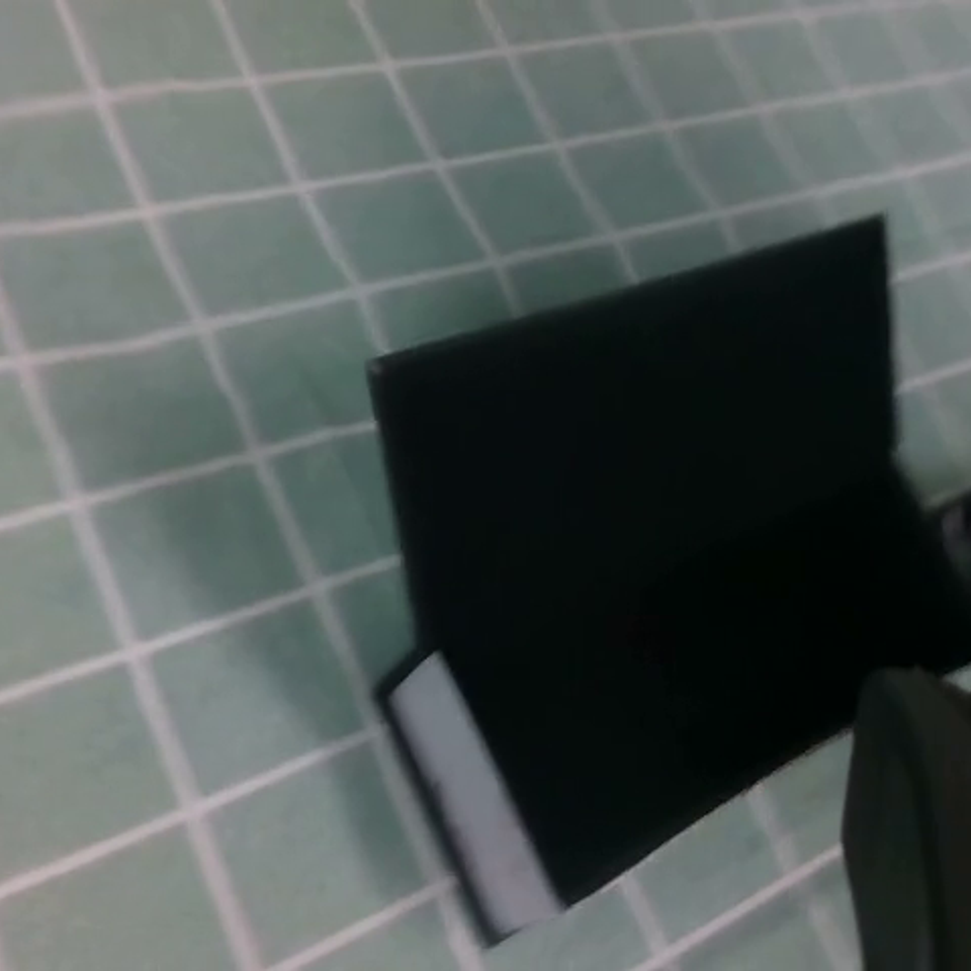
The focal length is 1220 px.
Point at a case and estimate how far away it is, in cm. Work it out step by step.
Location: (660, 585)
Edges: (586, 303), (727, 799)
Size in the image = sqrt((727 - 586)^2 + (799 - 303)^2) = 516 px
True size ≈ 12.2 cm
Distance from the camera = focal length * true size / size in the image = 1220 * 12.2 / 516 = 28.8 cm
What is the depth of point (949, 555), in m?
0.35
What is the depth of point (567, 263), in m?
0.39
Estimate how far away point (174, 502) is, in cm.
30.7
